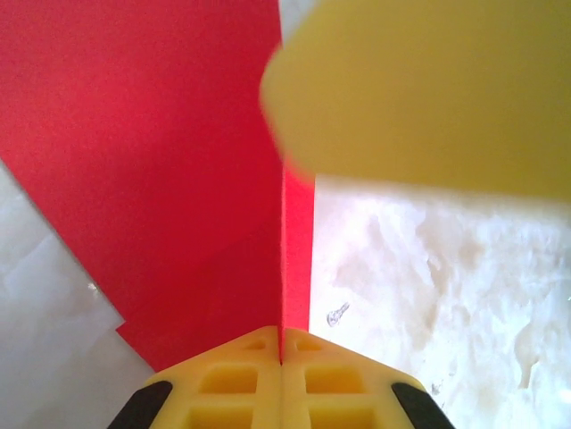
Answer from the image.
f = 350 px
Depth of the surface at (63, 149) from the viewer?

0.101 metres

I want to know how far the surface at (251, 242) is from the camera.

0.128 metres

distance from camera to the surface at (20, 262)?

0.090 metres

How do the surface at (361, 242) and the surface at (106, 247) compare, which is closer to the camera?

the surface at (106, 247)

Which is at a greater distance from the camera, the surface at (343, 384) or the surface at (309, 239)?

the surface at (309, 239)

